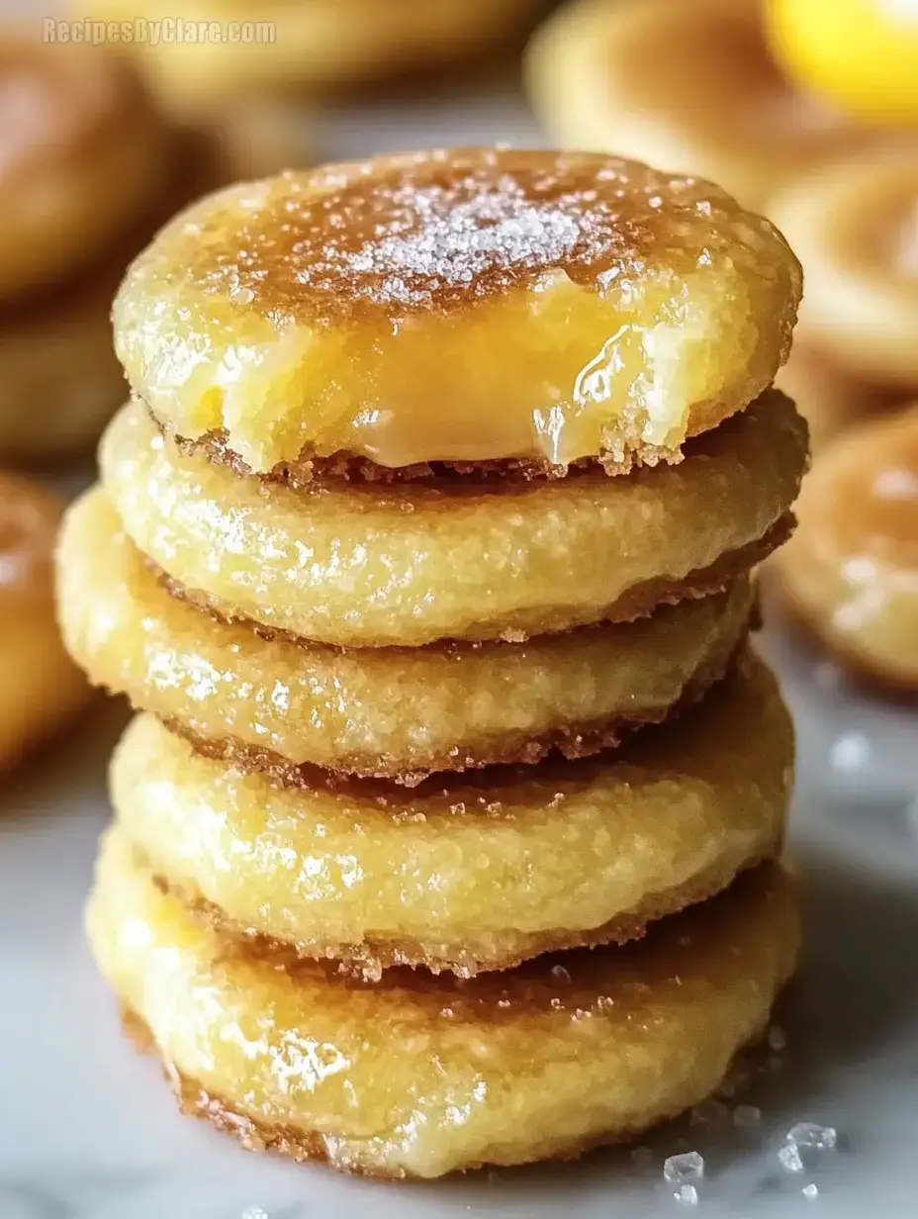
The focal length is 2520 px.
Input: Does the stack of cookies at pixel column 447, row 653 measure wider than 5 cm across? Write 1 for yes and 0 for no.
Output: 1
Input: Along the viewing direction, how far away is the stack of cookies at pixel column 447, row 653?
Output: about 22.9 cm
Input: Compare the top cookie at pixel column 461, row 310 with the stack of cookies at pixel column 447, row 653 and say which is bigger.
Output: the stack of cookies
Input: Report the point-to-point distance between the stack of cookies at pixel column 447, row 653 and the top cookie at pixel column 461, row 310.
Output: about 3.1 cm
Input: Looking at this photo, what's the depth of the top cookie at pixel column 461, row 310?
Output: about 22.4 cm
